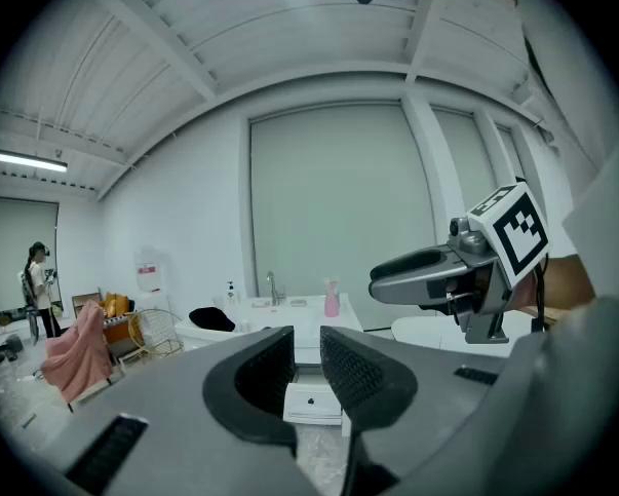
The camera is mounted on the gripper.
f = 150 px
Input: how far apart the spot at pixel (286, 213) and the spot at pixel (414, 312)
Use feet.
Output: 4.6
Input: distance the spot at pixel (229, 122) and the spot at pixel (280, 243)
Use feet.
Output: 4.4
Input: Work out how far the spot at pixel (229, 122) is from the camera's viewpoint. Use feet.
Output: 4.0
Input: I need to know if the spot at pixel (286, 213) is closer than 6 feet to the camera.
Output: Yes
Input: The spot at pixel (414, 312) — depth in feet?
Output: 3.7
Input: Give an estimate of the distance between the spot at pixel (163, 289) and the spot at pixel (165, 200). Use feet.
Output: 3.2
Input: the camera and the spot at pixel (169, 284) less than 2.3 feet apart?
Output: No
Input: Tell me the distance from the viewpoint to the spot at pixel (165, 200). Use feet.
Output: 4.3
